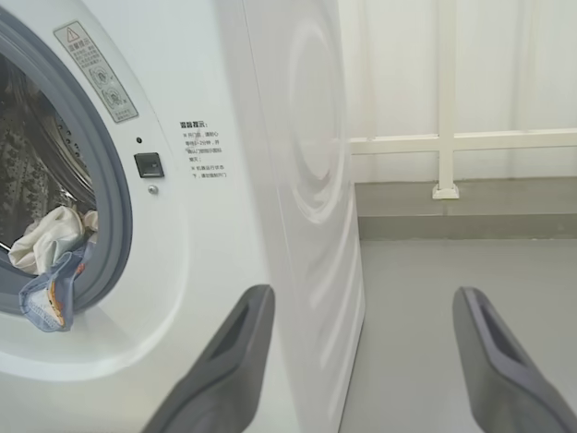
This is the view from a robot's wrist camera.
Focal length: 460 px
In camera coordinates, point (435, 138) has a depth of 1.130 metres.
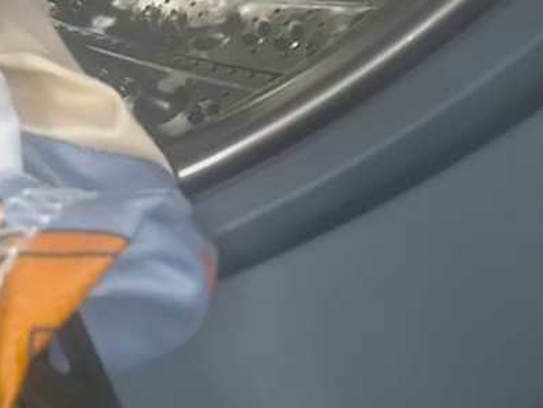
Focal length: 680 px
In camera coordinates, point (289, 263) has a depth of 0.138 metres.
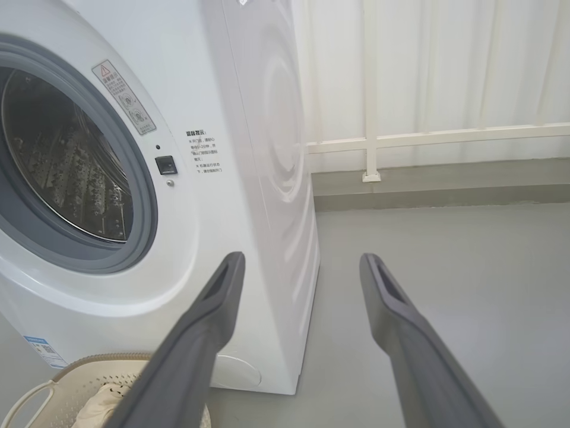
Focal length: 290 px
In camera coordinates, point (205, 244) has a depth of 0.366 metres.
